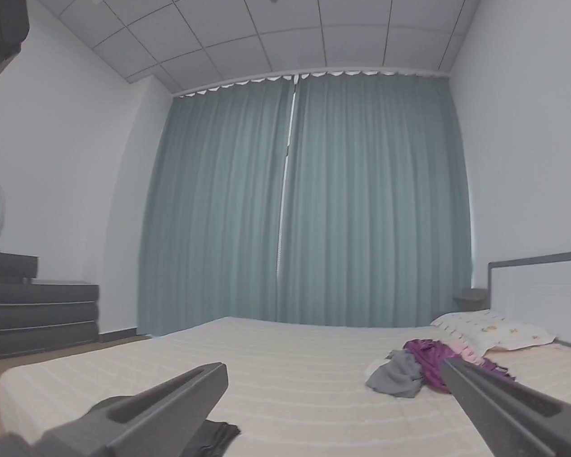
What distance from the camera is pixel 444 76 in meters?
1.954

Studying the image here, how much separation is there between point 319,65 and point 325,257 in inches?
80.76

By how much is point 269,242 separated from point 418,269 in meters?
1.317

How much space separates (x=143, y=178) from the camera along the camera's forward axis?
2.503 meters

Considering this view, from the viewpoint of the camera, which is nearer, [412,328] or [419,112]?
[412,328]

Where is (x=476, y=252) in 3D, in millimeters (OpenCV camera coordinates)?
(1574, 176, 1525)

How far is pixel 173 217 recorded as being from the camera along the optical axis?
244.0cm

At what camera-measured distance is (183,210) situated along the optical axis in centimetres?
242.0

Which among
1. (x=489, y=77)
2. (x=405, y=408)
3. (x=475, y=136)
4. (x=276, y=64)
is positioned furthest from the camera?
(x=276, y=64)

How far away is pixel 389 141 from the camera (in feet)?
6.483

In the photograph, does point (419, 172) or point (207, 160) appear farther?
point (207, 160)

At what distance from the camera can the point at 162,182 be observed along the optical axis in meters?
2.577

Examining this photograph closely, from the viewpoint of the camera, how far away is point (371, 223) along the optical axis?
187.9 centimetres

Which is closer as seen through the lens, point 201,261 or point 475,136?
point 475,136

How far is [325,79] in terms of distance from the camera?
91.13 inches

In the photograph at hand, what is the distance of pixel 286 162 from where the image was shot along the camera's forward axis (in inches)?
86.50

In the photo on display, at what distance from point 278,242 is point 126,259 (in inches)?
65.54

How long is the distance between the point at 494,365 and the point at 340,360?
0.578 m

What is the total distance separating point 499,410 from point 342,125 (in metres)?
2.395

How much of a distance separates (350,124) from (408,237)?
1.208m

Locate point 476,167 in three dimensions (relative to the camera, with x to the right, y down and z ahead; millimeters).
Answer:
(1589, -562, 1554)

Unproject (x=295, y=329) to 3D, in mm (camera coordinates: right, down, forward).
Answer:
(52, 643, 1408)

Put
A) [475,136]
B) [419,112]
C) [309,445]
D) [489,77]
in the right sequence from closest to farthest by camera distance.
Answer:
[309,445] → [489,77] → [475,136] → [419,112]
